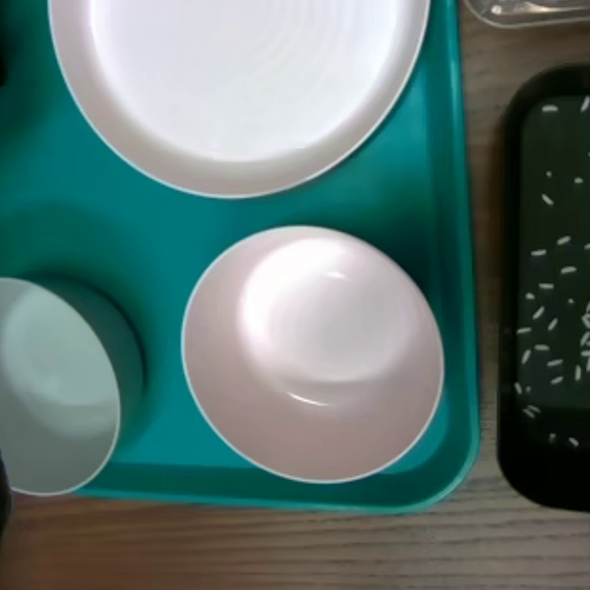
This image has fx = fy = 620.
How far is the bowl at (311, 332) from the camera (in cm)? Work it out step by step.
Real size: about 12.0 cm
Edges: (183, 354), (442, 354)
Apparent size = 442 - 183 = 259 px
Depth = focal length * real size / apparent size = 620 * 12.0 / 259 = 28.7 cm
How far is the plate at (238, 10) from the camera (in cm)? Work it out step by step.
Real size: about 17.8 cm
Edges: (56, 51), (417, 51)
Apparent size = 417 - 56 = 361 px
Depth = focal length * real size / apparent size = 620 * 17.8 / 361 = 30.6 cm
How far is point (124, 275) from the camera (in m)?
0.345
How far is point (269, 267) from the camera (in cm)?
30.9
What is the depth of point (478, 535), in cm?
32.1
